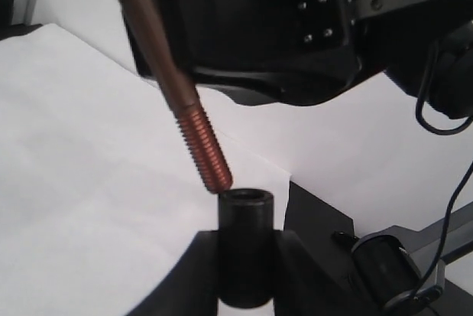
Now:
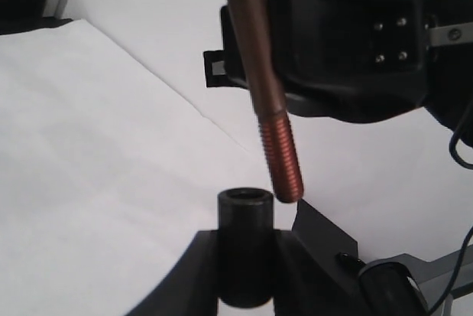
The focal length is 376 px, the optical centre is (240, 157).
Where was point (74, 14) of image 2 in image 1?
[43, 18]
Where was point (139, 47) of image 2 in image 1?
[114, 47]
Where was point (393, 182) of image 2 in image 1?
[382, 159]
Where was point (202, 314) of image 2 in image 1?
on the gripper
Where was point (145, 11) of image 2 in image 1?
[115, 9]
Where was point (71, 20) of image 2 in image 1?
[41, 25]
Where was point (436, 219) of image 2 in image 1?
[427, 191]
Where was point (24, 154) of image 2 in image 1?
[3, 168]
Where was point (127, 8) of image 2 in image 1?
[96, 7]
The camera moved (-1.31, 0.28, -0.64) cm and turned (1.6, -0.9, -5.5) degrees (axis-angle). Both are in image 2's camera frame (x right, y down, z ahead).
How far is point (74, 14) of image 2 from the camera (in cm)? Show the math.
Match in image 1: (43, 18)
Lens distortion: small
Corrected for the turn = (43, 18) rotated by (-1.6, 0.9, 5.5) degrees = (66, 13)
Parallax in x = 66 - 74 = -8 px, too small to triangulate
Depth ~ 81.0 cm
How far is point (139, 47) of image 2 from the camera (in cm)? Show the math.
Match in image 1: (114, 47)
Lens distortion: small
Corrected for the turn = (114, 47) rotated by (-1.6, 0.9, 5.5) degrees = (132, 48)
Parallax in x = 132 - 139 = -7 px, too small to triangulate
Depth ~ 80.1 cm
